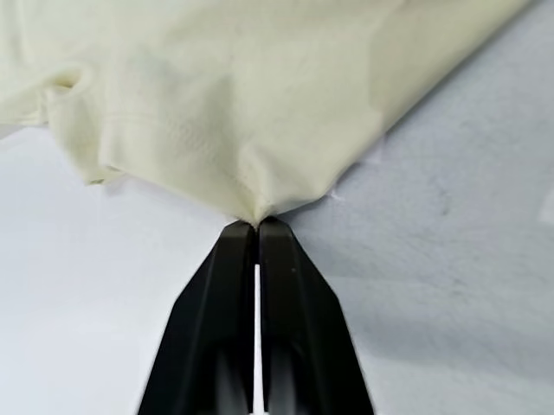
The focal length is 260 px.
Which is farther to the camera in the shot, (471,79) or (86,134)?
(86,134)

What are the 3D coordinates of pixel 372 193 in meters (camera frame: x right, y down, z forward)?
(0.032, -0.009, 0.087)

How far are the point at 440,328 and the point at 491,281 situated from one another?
20mm

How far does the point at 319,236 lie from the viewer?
0.094m

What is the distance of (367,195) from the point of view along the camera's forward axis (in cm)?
8.7

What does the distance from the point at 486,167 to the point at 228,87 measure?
84 mm

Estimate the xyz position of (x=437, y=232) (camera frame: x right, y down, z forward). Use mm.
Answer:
(49, 4, 79)

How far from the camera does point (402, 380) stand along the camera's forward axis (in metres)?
0.085

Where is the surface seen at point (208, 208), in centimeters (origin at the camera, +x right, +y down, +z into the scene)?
(-2.5, -0.4, 9.7)

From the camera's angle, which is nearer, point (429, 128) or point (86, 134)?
point (429, 128)

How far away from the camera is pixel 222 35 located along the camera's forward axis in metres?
0.090

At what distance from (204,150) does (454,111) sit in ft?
0.256

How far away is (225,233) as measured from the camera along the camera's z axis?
2.97 inches

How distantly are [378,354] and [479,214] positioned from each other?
5.4 centimetres

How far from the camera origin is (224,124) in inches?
3.62

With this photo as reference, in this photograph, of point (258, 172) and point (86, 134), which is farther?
point (86, 134)

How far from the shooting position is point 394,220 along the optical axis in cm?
8.4

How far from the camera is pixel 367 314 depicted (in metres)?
0.088

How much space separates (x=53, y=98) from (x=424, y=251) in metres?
0.172

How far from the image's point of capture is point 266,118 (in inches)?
3.47
